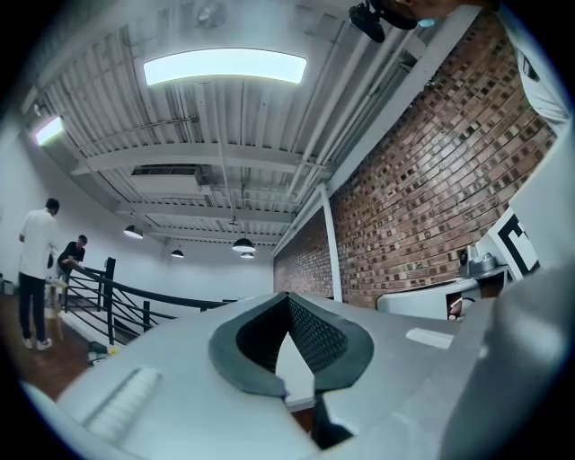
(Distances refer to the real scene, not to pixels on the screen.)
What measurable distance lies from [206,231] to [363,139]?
209.27 inches

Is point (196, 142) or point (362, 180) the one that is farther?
point (196, 142)

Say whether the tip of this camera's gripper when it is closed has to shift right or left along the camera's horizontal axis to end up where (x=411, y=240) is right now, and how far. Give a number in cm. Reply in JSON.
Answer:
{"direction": "right", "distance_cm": 90.5}

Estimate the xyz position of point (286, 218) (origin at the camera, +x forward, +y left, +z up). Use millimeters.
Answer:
(3678, 43, 295)

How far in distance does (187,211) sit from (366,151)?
3.922 m

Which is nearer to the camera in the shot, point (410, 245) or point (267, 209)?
point (410, 245)

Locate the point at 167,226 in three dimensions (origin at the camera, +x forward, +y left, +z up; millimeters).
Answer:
(4305, 4656, 108)

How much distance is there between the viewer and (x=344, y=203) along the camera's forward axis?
5.459 feet

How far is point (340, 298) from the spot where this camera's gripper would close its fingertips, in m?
1.559

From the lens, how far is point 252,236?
489.1 cm

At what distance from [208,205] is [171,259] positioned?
356.2cm

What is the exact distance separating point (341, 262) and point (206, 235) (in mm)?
4782

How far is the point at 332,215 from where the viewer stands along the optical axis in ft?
6.319

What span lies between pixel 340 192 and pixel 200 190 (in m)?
2.251

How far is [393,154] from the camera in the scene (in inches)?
36.97

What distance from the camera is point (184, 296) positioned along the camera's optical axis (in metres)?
4.237

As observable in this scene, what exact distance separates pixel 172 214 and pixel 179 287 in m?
3.253

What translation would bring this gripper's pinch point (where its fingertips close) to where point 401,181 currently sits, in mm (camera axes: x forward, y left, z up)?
(783, -914, 443)

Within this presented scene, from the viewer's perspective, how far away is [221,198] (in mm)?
3007

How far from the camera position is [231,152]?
165.0 centimetres

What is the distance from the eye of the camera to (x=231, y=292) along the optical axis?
470.8cm

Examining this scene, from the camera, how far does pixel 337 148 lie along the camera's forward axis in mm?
1850

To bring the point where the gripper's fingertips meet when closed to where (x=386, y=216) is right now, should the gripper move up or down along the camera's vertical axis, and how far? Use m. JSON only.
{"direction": "up", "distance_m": 0.164}

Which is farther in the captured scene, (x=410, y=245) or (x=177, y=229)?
(x=177, y=229)

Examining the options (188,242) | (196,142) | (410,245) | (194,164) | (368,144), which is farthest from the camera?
(188,242)

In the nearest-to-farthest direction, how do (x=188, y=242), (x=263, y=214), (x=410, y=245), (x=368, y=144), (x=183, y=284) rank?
1. (x=410, y=245)
2. (x=368, y=144)
3. (x=263, y=214)
4. (x=183, y=284)
5. (x=188, y=242)

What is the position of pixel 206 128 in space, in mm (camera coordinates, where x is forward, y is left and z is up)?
(1426, 1091, 1352)
